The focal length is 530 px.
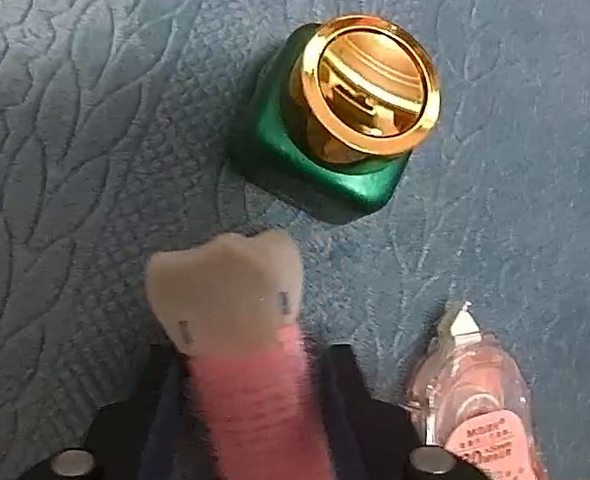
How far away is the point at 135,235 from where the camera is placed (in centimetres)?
12.3

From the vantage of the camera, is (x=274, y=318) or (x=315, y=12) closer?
(x=274, y=318)

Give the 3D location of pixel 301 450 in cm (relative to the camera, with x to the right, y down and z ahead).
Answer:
(0.2, 4.5, 10.8)

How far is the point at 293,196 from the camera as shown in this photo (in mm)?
126

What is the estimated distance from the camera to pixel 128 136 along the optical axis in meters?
0.12

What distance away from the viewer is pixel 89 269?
0.12 metres

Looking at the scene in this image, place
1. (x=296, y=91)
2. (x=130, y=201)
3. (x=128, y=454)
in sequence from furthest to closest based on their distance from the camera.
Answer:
(x=130, y=201) → (x=296, y=91) → (x=128, y=454)

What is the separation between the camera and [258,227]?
5.19 inches

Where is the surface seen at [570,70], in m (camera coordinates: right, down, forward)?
(0.103, -0.061, 0.170)

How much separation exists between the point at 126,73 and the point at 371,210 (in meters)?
0.07

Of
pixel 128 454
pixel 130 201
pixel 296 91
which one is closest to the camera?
pixel 128 454

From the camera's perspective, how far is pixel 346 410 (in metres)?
0.10

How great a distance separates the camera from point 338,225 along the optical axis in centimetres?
13.7

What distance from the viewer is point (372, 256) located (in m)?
0.14

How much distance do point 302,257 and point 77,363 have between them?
0.201 ft

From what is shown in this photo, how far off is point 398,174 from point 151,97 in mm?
64

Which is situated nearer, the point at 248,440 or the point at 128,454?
the point at 128,454

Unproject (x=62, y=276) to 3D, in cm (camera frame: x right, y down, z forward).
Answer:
(-5.5, 0.9, 11.7)

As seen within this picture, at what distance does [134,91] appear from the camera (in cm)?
12.7

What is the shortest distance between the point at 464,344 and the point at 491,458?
32 millimetres

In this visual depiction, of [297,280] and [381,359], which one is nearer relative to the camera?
[297,280]

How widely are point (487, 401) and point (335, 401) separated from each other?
2.00 inches

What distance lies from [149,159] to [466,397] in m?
0.10
